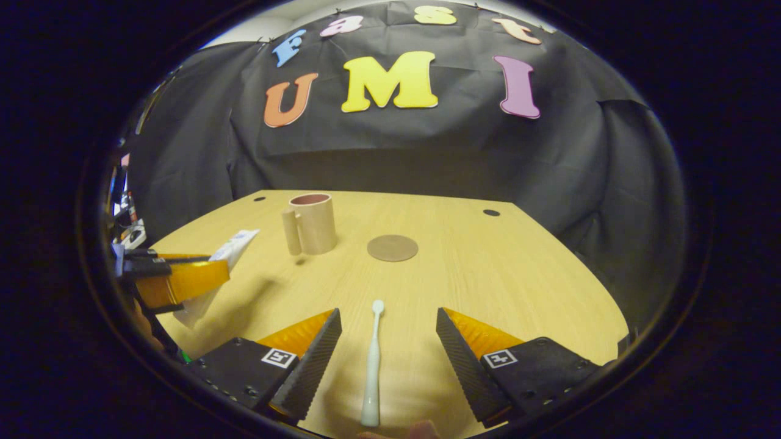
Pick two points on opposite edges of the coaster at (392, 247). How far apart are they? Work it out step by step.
True size: about 9.4 cm
Edge pixels: (367, 248), (417, 248)
Size in pixels = 417 - 367 = 50 px
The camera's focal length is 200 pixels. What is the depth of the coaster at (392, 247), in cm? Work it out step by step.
Distance = focal length * true size / size in pixels = 200 * 9.4 / 50 = 37.6 cm
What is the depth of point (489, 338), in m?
0.089
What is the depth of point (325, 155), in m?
0.689
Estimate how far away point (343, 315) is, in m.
0.208
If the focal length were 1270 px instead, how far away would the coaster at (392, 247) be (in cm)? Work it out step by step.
Distance = focal length * true size / size in pixels = 1270 * 9.4 / 50 = 238.8 cm
